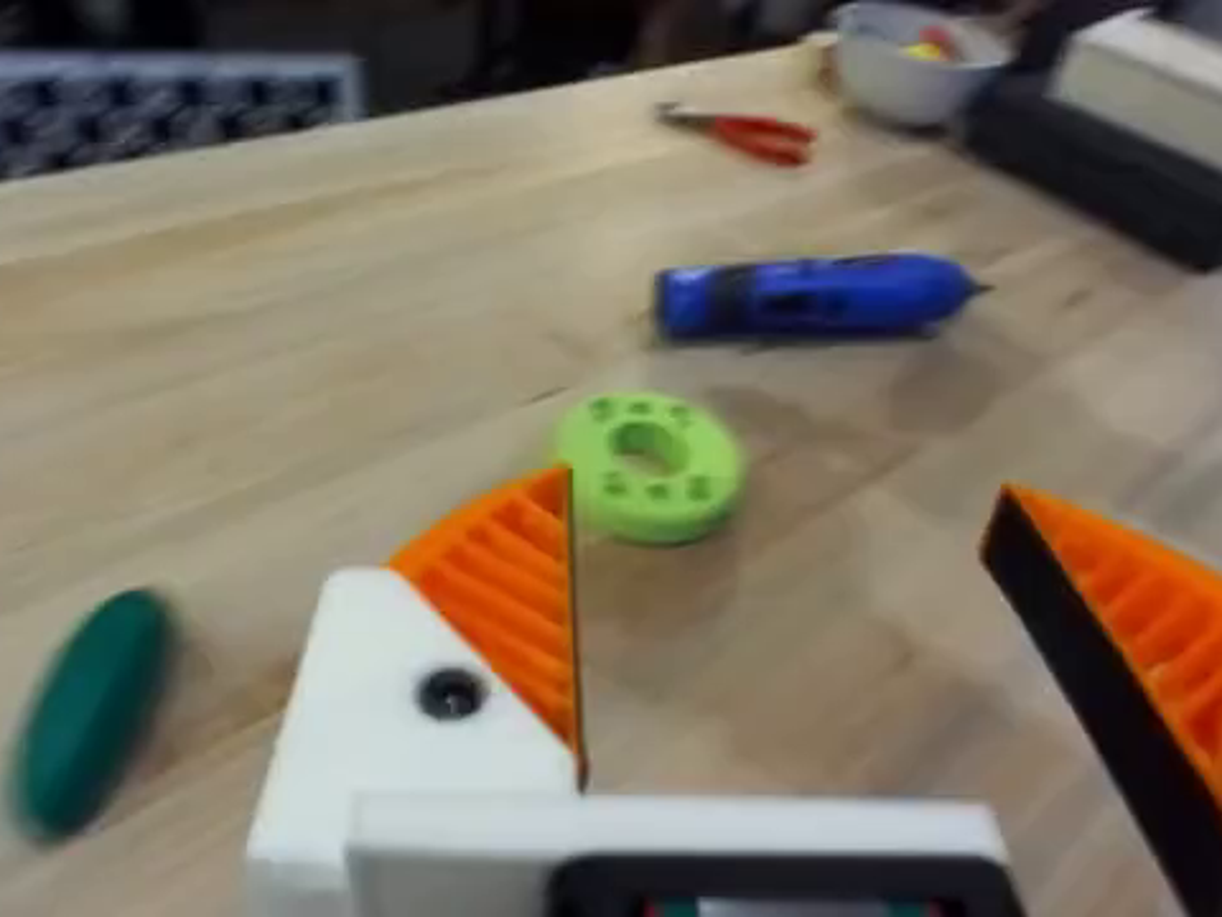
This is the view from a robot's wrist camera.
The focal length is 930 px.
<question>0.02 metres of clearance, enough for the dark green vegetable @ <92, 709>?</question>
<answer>No</answer>
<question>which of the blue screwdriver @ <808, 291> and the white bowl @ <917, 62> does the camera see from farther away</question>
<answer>The farther one is the white bowl.</answer>
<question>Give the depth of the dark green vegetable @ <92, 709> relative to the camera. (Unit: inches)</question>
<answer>11.7 inches from the camera.</answer>
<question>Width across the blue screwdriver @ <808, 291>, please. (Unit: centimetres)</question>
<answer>About 4.8 centimetres.</answer>
